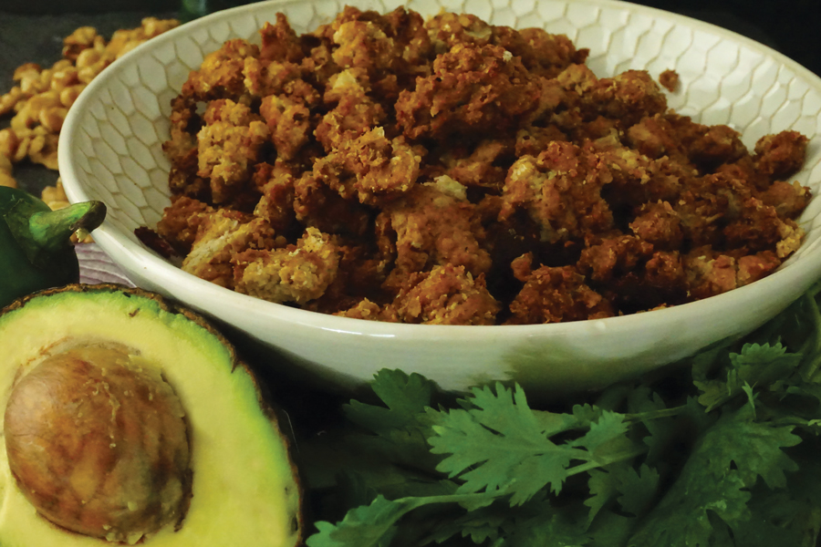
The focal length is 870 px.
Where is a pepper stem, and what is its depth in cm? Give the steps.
Pixel: (65, 223)
Edges: (31, 236), (105, 208)
Apparent span = sqrt((105 - 31)^2 + (236 - 208)^2) = 79 px
Real span ≈ 2.3 cm
Distance = focal length * real span / apparent span = 870 * 2.3 / 79 = 25.3 cm
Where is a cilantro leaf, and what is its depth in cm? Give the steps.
Pixel: (499, 446)
Edges: (439, 424), (566, 473)
Apparent span = sqrt((566 - 439)^2 + (473 - 424)^2) = 136 px
Real span ≈ 3.4 cm
Distance = focal length * real span / apparent span = 870 * 3.4 / 136 = 21.8 cm
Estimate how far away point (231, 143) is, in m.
0.278
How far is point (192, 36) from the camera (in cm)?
33.5
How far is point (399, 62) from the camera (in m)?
0.291
